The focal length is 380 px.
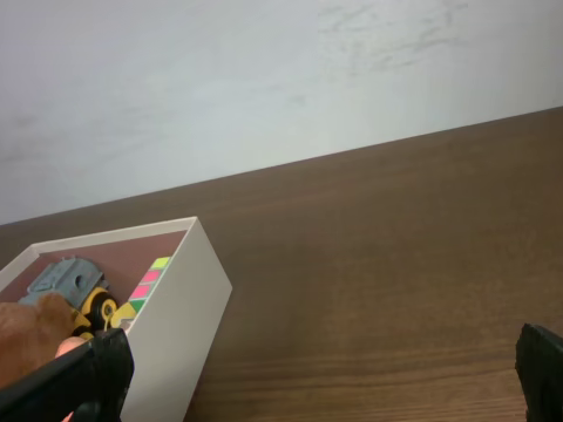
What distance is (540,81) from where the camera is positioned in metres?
0.527

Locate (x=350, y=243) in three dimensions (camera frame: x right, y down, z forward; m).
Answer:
(0.075, 0.035, 0.408)

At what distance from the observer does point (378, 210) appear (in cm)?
44.6

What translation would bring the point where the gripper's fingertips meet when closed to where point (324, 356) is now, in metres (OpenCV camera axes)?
(0.026, 0.080, 0.201)

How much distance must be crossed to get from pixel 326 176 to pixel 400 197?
13.7 centimetres

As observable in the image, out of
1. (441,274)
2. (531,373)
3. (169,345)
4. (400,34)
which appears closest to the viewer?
(531,373)

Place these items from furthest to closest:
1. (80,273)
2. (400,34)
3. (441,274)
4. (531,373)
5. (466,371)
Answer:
(400,34)
(80,273)
(441,274)
(466,371)
(531,373)

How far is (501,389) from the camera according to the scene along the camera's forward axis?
232 mm

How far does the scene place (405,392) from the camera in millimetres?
252

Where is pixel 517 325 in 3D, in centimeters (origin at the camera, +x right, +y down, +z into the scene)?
(17.4, 8.5, 26.5)

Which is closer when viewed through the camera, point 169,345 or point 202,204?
point 169,345

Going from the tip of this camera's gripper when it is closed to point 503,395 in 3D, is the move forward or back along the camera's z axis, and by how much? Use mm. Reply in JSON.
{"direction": "forward", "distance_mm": 133}

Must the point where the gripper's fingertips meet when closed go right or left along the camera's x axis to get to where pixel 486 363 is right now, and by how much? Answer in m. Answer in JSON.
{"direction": "right", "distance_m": 0.132}

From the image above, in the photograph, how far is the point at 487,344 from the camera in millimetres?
261

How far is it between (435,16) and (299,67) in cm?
20.1

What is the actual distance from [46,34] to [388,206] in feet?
1.807

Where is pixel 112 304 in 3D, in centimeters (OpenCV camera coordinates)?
(-17.2, 9.5, 40.4)

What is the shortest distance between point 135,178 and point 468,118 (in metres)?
0.568

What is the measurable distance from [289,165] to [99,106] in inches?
12.46

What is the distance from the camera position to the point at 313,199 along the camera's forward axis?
513 millimetres

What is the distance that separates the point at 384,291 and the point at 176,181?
0.464 metres

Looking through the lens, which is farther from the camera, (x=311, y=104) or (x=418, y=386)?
(x=311, y=104)

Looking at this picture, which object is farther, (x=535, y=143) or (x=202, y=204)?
(x=202, y=204)

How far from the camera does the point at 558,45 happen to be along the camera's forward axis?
1.637 feet

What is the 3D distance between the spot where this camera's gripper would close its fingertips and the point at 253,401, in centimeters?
21.8

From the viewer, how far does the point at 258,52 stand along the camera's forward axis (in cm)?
55.8

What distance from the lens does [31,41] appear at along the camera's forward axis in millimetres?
589
